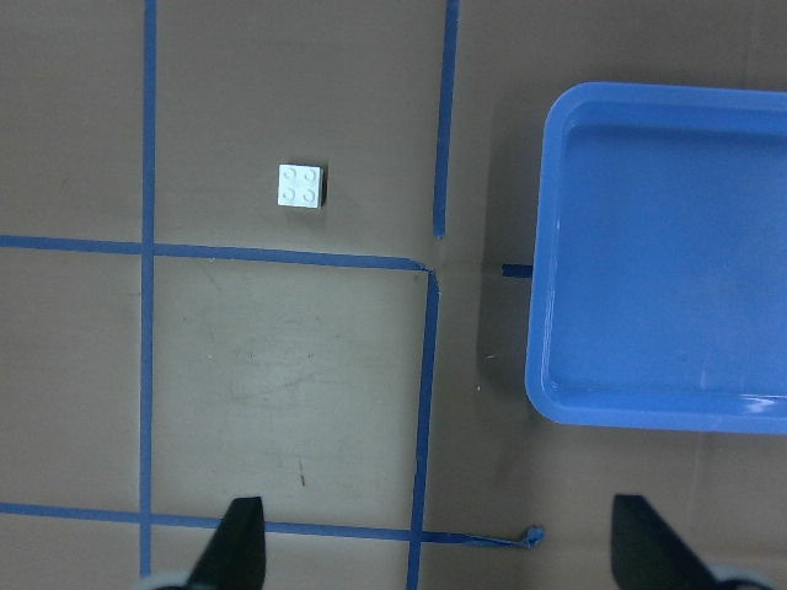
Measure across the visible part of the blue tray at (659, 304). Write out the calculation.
Actual size ≈ 23.7 cm
Opposite edges: (655, 427), (672, 88)
Size in the image = √((672 - 655)² + (427 - 88)²) = 339 px
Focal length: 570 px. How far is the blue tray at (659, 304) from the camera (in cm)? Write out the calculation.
Distance = focal length · actual size / size in the image = 570 · 23.7 / 339 = 39.8 cm
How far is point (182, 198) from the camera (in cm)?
42.2
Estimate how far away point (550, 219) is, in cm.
38.7
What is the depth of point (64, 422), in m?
0.454
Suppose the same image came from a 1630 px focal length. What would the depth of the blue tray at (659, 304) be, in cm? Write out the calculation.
Distance = focal length · actual size / size in the image = 1630 · 23.7 / 339 = 114.0 cm
